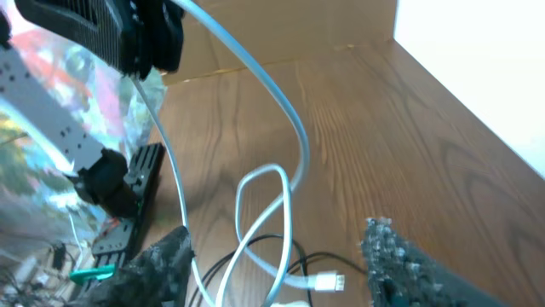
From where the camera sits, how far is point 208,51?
94.2 centimetres

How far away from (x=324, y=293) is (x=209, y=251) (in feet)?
0.682

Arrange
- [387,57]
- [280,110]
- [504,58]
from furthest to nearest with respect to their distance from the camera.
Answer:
[387,57]
[280,110]
[504,58]

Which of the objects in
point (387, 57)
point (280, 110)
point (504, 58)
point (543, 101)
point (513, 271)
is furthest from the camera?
point (387, 57)

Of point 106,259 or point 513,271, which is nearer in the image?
point 513,271

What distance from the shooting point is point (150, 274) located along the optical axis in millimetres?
74

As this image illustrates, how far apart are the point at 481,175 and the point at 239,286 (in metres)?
0.468

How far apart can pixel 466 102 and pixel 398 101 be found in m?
0.144

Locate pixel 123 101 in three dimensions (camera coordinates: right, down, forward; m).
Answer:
(-0.557, -0.190, 1.041)

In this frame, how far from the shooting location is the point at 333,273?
42.2 centimetres

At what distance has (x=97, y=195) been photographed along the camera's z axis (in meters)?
0.480

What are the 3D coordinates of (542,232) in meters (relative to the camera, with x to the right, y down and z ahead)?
(0.406, 0.119, 0.409)

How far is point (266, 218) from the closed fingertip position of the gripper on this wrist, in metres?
0.411

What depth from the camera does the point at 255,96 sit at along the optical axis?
0.827 meters

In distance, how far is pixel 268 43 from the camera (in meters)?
0.930

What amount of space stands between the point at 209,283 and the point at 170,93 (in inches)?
27.31

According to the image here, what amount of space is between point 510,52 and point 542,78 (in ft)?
0.262

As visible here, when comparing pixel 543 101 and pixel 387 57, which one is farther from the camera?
pixel 387 57

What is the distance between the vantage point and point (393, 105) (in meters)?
0.682

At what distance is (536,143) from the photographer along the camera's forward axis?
473 millimetres

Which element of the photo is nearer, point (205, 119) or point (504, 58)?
point (504, 58)

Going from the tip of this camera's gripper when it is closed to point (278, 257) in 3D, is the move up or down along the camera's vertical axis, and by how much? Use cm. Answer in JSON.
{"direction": "down", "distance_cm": 13.9}

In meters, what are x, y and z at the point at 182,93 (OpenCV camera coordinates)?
(-0.294, -0.198, 0.930)

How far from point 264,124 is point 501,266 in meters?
0.531

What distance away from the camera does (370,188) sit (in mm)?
519

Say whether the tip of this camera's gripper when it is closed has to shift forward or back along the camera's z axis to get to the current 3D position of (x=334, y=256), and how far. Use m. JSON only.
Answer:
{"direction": "forward", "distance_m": 0.345}

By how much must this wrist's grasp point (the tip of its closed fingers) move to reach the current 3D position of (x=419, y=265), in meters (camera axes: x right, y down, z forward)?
(0.037, -0.007, -0.027)
